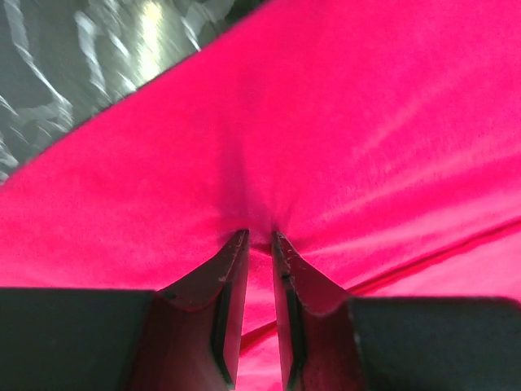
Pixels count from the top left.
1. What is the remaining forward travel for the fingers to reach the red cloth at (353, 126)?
2.0 cm
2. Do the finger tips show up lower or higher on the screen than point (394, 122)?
lower
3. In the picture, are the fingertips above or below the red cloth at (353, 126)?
below
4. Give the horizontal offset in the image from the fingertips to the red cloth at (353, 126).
3.8 cm to the right
